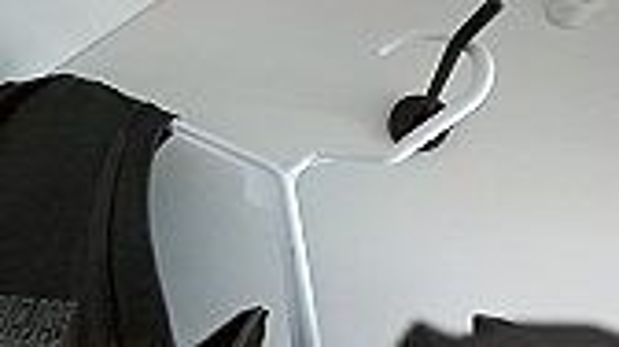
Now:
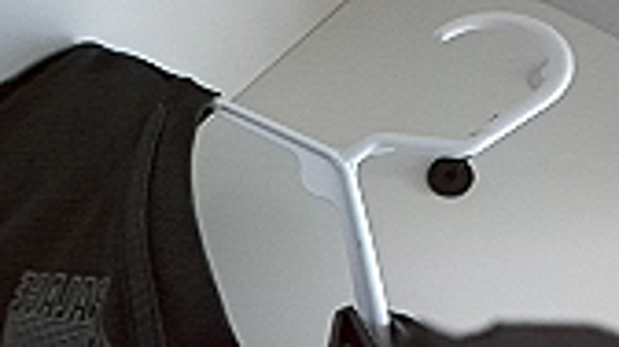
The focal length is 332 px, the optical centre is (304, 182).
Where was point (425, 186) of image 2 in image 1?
[385, 131]
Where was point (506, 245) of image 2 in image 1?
[478, 224]
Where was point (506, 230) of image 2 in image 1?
[481, 203]
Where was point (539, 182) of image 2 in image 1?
[538, 144]
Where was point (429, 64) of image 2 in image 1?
out of view
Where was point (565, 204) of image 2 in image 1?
[568, 179]
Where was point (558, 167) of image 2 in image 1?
[567, 128]
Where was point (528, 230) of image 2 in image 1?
[512, 207]
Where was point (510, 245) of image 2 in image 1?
[483, 224]
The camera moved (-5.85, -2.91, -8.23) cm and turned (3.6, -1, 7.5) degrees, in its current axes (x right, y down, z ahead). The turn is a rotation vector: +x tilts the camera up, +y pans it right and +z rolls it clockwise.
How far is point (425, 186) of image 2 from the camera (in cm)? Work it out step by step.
Same point in image 1: (385, 131)
Lens distortion: small
With the camera's turn undone = (385, 131) rotated by (-3.6, 1, -7.5) degrees = (384, 142)
Parallax in y = 142 - 186 = -44 px
Pixels from centre = 142 - 182 = -40 px
Depth = (focal length * move down - pixels from centre * move ahead) / parallax = (332 * (-2.91) - (-40) * (-8.23)) / (-44) = (-966.12 - 329.2) / (-44) = -1295.32 / (-44) = 29.4 cm
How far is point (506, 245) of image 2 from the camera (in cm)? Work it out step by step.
Same point in image 1: (478, 224)
Lens distortion: small
With the camera's turn undone = (478, 224) rotated by (-3.6, 1, -7.5) degrees = (492, 222)
Parallax in y = 222 - 245 = -23 px
Pixels from centre = 222 - 182 = 40 px
Depth = (focal length * move down - pixels from centre * move ahead) / parallax = (332 * (-2.91) - 40 * (-8.23)) / (-23) = (-966.12 - (-329.2)) / (-23) = -636.92 / (-23) = 27.7 cm
